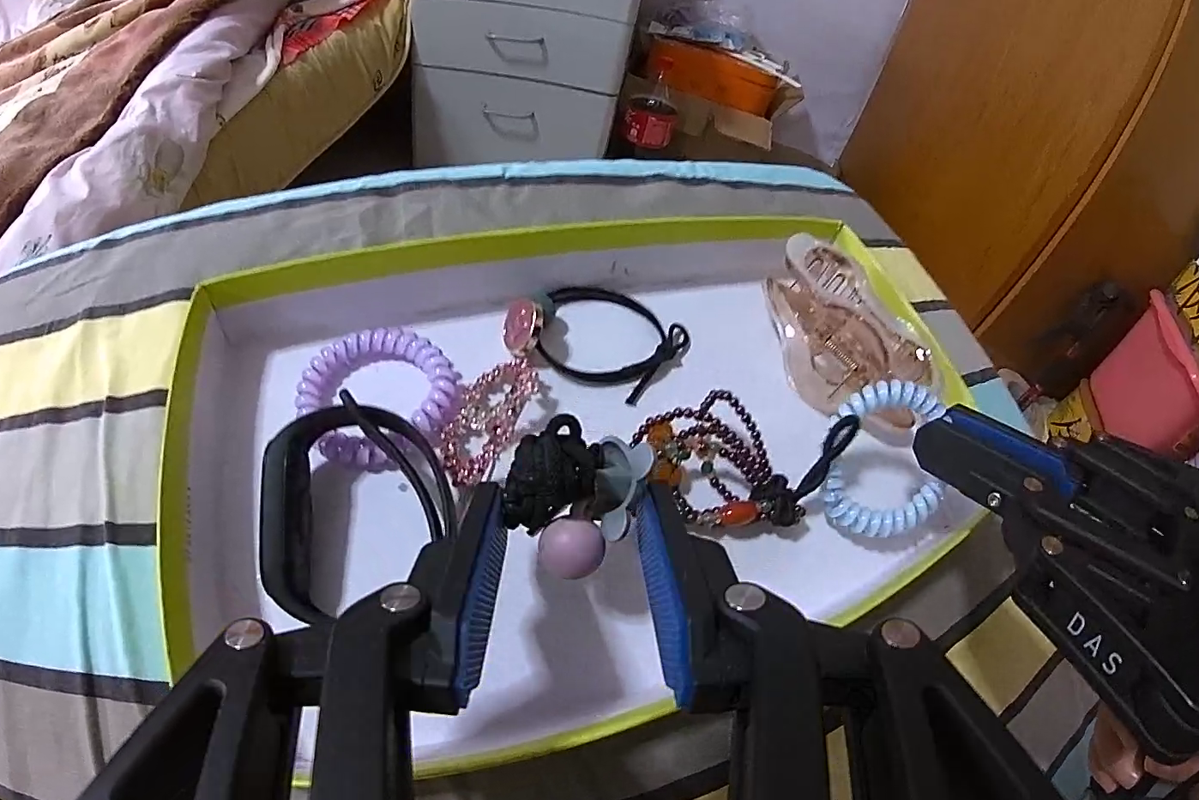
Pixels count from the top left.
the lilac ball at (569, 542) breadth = 0.6 in
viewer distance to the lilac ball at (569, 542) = 4.4 in
